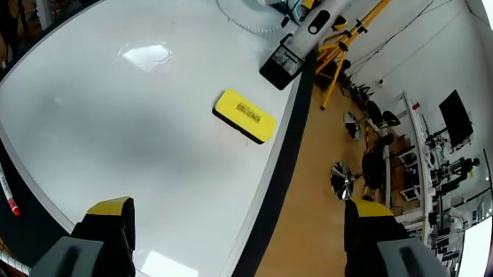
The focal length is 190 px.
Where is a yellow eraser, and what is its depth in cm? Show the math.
Position in the image: (236, 110)
Edge pixels: (219, 98), (271, 135)
Size in pixels = sqrt((271 - 219)**2 + (135 - 98)**2) = 64 px
Physical size ~ 11.0 cm
Depth = focal length * physical size / size in pixels = 190 * 11.0 / 64 = 32.7 cm
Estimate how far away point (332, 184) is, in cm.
141.6
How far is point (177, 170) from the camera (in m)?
0.25
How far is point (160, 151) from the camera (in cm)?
25.3
